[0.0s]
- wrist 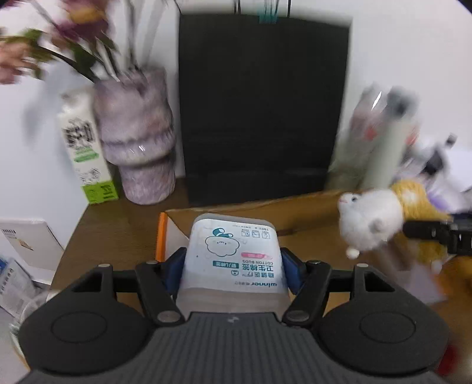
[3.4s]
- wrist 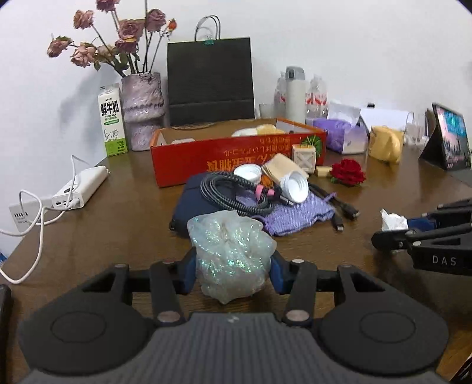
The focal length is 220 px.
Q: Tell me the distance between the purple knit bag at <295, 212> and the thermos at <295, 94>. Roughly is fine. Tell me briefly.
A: Somewhere around 49 cm.
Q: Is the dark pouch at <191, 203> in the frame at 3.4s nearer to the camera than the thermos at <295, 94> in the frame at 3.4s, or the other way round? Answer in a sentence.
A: That would be the dark pouch.
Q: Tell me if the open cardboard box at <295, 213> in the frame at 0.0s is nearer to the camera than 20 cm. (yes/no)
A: no
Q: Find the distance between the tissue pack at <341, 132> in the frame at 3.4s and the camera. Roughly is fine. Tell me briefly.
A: Estimated at 47 cm.
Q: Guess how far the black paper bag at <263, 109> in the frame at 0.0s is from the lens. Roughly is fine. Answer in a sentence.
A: The black paper bag at <263, 109> in the frame at 0.0s sits about 31 cm away.
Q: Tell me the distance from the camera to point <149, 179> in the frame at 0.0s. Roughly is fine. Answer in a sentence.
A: It's about 37 cm away.
